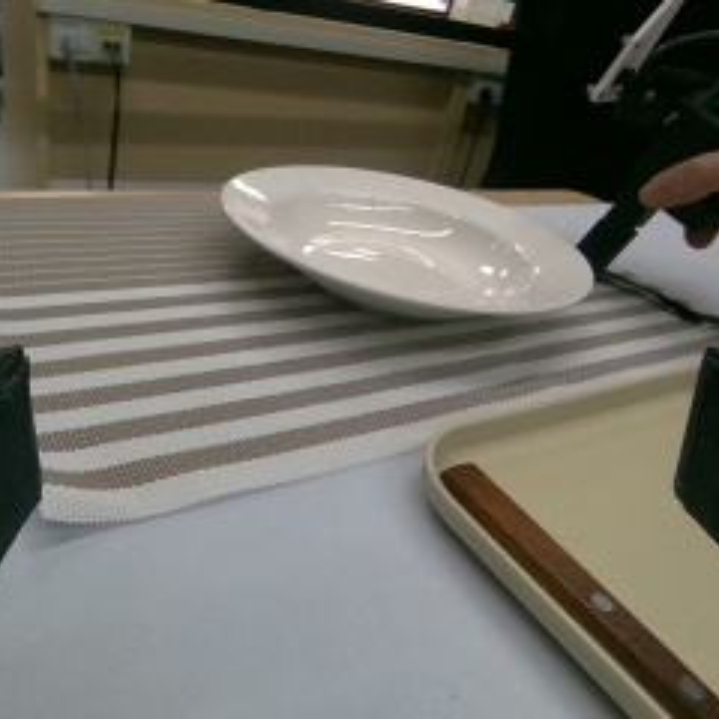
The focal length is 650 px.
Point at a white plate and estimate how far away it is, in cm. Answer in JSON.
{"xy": [426, 253], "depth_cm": 42.2}
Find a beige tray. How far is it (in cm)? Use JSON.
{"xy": [579, 453], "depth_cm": 26.0}
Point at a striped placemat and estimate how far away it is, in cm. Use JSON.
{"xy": [223, 381], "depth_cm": 26.6}
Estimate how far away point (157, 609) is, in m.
0.170
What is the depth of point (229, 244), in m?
0.400
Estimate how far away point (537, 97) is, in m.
1.546
